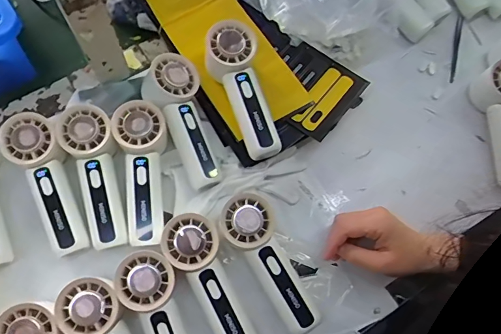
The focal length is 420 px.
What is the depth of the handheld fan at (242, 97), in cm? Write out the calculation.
Edges: (224, 19), (257, 160)
True span ~ 16.3 cm
Span in the image = sqrt((257 - 224)**2 + (160 - 19)**2) = 145 px
Distance = focal length * true span / span in the image = 420 * 16.3 / 145 = 47.2 cm
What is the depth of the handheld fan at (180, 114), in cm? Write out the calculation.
Edges: (158, 54), (206, 186)
True span ~ 16.2 cm
Span in the image = sqrt((206 - 158)**2 + (186 - 54)**2) = 140 px
Distance = focal length * true span / span in the image = 420 * 16.2 / 140 = 48.6 cm
